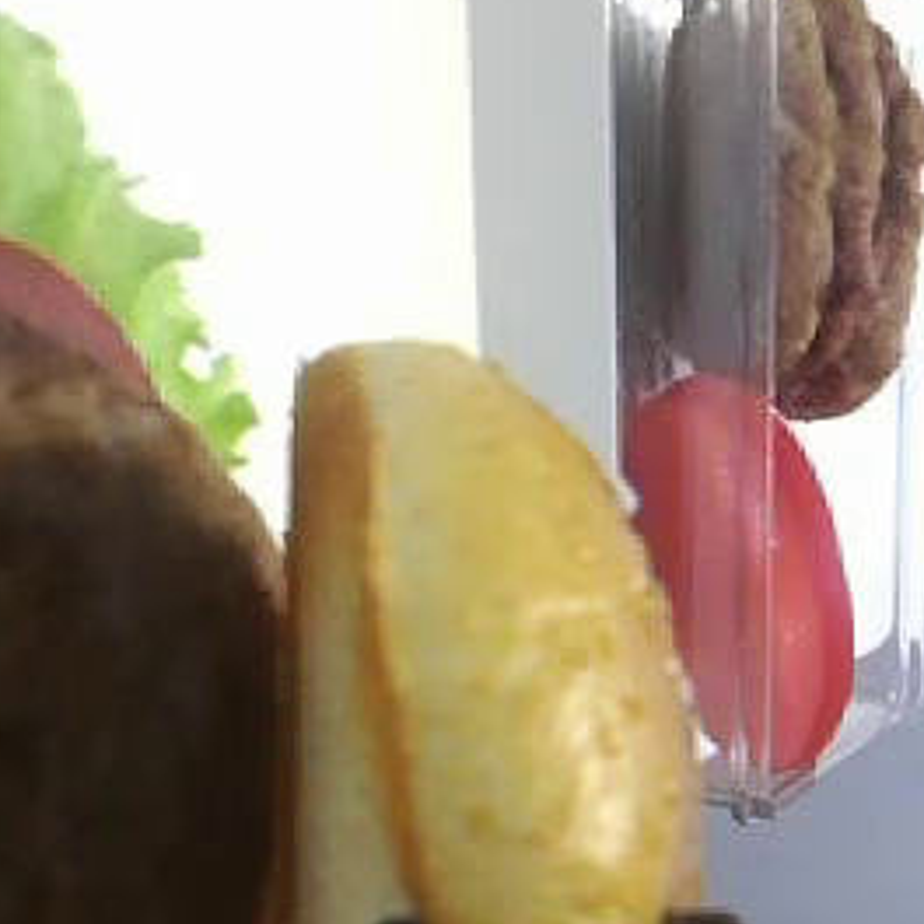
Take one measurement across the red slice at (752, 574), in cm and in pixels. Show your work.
Actual size ~ 7.6 cm
Endpoints: (689, 376), (812, 759)
Size in the image = sqrt((812 - 689)**2 + (759 - 376)**2) = 402 px
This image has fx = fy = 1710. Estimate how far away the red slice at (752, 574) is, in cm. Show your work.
Distance = focal length * actual size / size in the image = 1710 * 7.6 / 402 = 32.3 cm
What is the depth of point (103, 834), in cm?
15.3
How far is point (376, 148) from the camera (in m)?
0.271
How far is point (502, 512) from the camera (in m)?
0.113
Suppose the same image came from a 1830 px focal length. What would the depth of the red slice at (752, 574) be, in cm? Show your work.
Distance = focal length * actual size / size in the image = 1830 * 7.6 / 402 = 34.6 cm
